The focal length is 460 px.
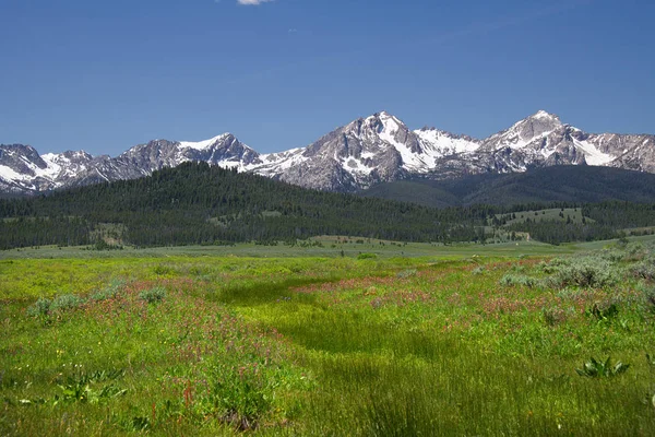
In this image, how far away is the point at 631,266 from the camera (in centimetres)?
2005

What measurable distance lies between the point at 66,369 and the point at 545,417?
912 cm

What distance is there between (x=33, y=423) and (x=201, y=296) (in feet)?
64.6

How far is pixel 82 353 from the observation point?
11.1m

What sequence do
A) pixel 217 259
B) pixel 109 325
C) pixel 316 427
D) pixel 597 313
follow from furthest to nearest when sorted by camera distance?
pixel 217 259 → pixel 109 325 → pixel 597 313 → pixel 316 427

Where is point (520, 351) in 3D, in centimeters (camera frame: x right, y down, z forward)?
(419, 289, 1009)

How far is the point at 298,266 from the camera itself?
54469 millimetres

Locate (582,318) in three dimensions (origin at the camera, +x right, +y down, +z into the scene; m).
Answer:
(6.46, 2.53, 11.76)

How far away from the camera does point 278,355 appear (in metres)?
9.73

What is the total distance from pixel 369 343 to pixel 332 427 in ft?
22.9

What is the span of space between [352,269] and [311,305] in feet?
97.0

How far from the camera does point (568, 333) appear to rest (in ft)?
34.3

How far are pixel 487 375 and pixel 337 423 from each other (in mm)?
3450

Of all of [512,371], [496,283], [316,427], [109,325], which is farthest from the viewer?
[496,283]

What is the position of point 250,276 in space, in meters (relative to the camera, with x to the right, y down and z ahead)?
(-6.65, 5.05, 40.09)

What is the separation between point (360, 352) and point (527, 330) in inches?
158

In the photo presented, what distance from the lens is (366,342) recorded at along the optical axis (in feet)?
40.6

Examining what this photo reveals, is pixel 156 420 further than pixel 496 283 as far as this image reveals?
No

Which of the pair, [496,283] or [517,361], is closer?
[517,361]

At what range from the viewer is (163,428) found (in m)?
5.85

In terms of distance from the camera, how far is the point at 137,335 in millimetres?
12758

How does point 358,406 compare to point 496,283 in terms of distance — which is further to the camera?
point 496,283

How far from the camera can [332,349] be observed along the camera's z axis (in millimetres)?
12016
